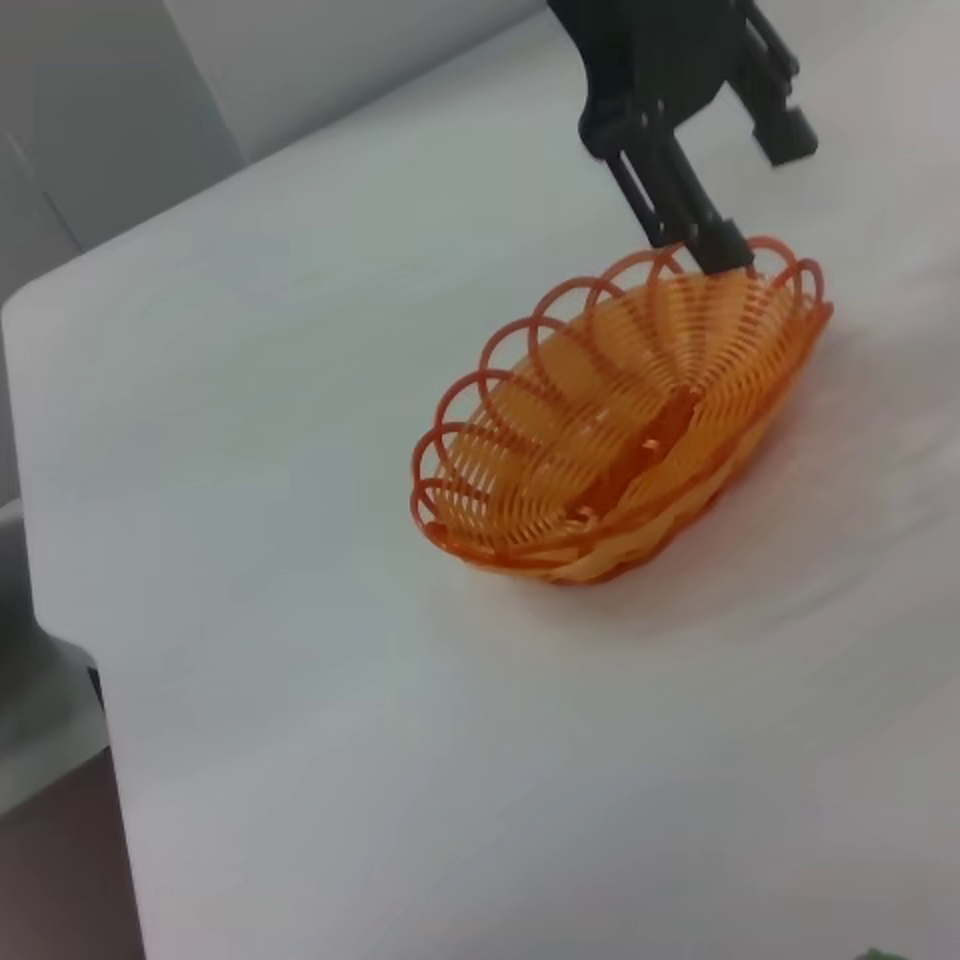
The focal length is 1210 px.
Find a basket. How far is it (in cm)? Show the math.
Pixel: (599, 445)
Edges: (484, 567), (721, 274)
Apparent size = sqrt((721 - 484)^2 + (567 - 274)^2) = 377 px
Actual size: about 15.4 cm
Distance = focal length * actual size / apparent size = 1210 * 15.4 / 377 = 49.4 cm
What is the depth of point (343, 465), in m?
0.571
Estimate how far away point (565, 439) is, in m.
0.503
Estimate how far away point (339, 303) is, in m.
0.680
